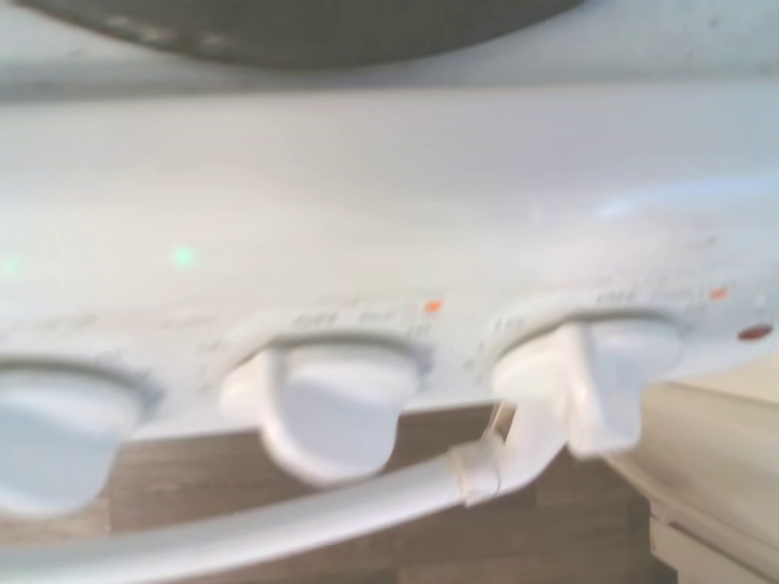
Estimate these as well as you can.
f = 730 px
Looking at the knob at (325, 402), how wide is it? 4.5 cm
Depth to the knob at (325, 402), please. 17.1 cm
